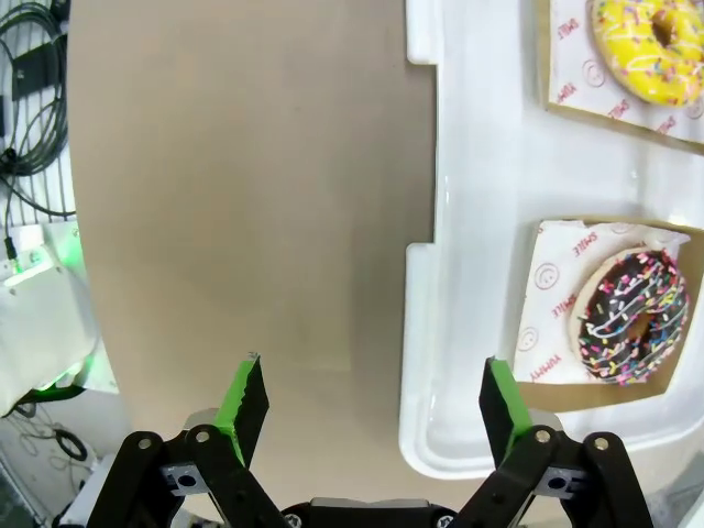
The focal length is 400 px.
**What distance separates the surface at (x=689, y=371) from the camera?**
Approximately 248 millimeters

**How much distance separates the camera from the surface at (x=542, y=373)?**
Approximately 254 millimeters

**What's the camera depth reading for the surface at (x=601, y=242)?**
Approximately 224 millimeters

**Judging from the image, how far is the surface at (x=340, y=40) from the surface at (x=542, y=373)?**
Approximately 255 millimeters

**Quick one: depth of the surface at (x=671, y=277)?**
Approximately 196 millimeters

**I'd like the distance from the camera to the surface at (x=547, y=18).**
Approximately 183 millimeters

